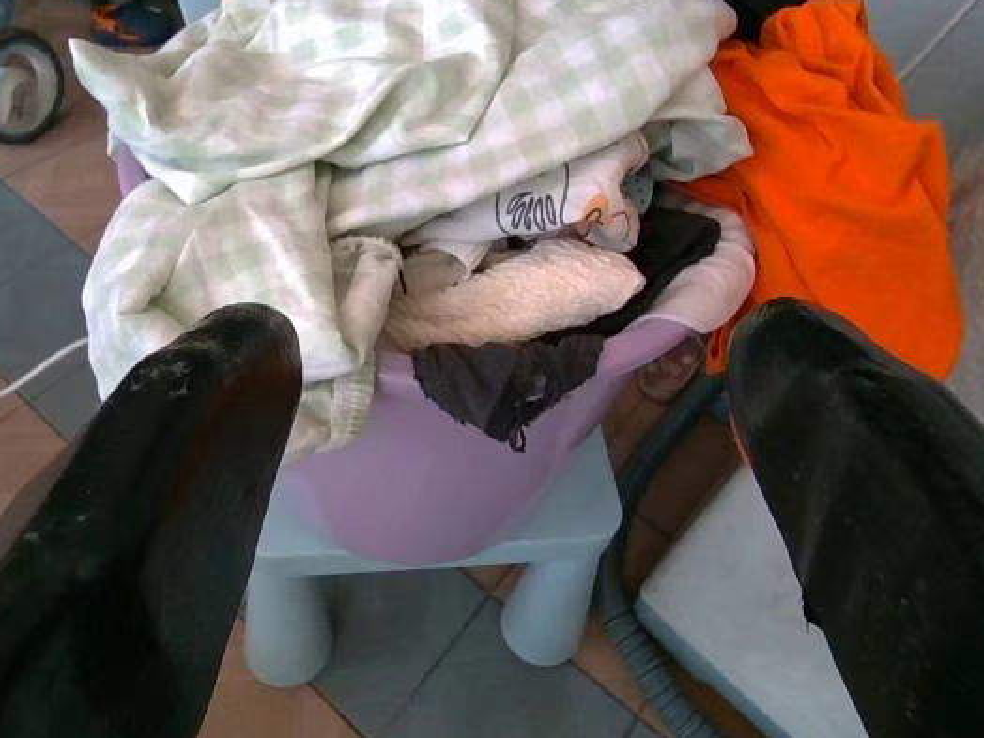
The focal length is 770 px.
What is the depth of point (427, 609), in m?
0.84
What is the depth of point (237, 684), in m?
0.78
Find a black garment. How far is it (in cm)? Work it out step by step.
Position in the image: (492, 387)
Edges: (508, 345), (515, 450)
Span in pixels = √((515 - 508)² + (450 - 345)²) = 105 px
True span ≈ 4.2 cm
Distance from the camera = focal length × true span / span in pixels = 770 × 4.2 / 105 = 30.8 cm
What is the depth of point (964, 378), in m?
0.36
